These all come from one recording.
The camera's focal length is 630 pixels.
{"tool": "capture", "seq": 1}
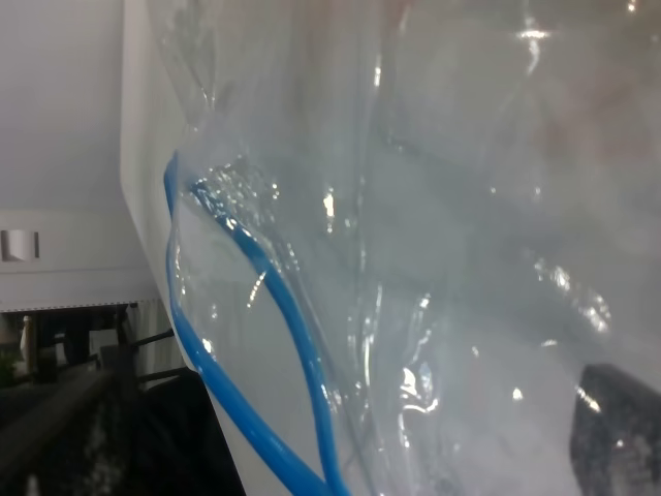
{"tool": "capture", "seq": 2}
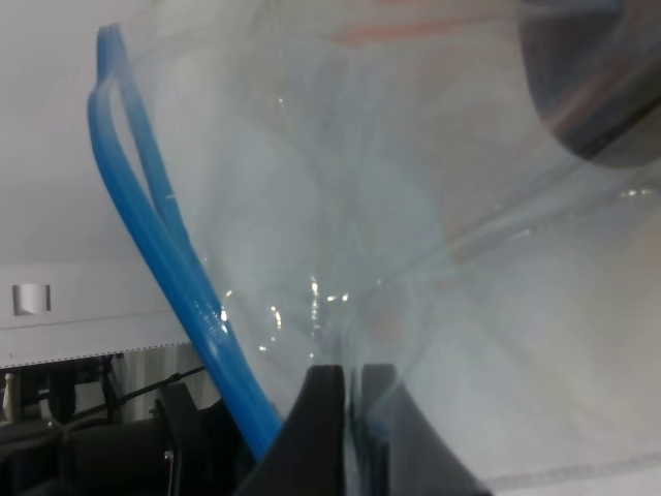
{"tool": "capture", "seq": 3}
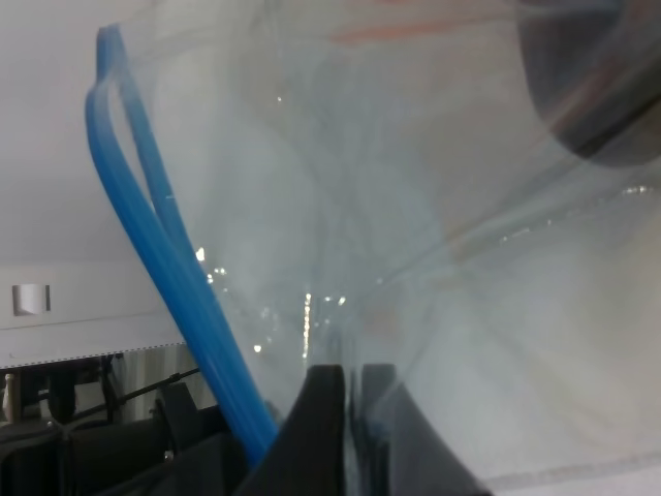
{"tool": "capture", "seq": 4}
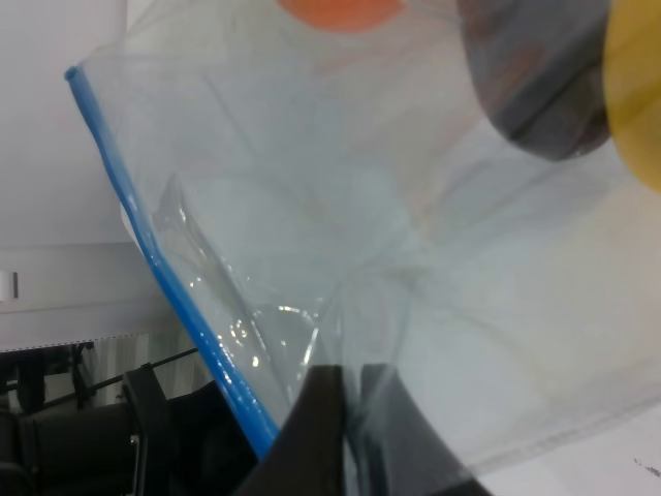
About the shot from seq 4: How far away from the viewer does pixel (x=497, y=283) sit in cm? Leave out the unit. 27.3
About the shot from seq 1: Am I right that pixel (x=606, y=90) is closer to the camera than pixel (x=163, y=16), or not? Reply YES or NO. YES.
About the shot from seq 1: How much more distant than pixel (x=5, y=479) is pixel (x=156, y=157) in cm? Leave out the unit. 47.4
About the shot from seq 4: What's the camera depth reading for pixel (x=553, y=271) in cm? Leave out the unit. 25.4
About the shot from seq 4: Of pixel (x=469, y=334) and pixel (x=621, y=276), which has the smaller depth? pixel (x=621, y=276)
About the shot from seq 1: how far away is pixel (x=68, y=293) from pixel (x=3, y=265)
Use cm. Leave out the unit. 17.0
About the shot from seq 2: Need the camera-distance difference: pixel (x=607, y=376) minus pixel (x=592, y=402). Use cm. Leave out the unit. 14.3
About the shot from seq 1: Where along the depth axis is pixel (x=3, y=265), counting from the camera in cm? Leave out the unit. 148.9
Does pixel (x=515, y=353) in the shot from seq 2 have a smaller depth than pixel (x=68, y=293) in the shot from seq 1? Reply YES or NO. YES.
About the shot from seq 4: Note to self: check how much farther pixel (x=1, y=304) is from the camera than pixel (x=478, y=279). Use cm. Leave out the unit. 122.6
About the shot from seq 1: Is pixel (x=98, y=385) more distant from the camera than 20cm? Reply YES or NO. NO.
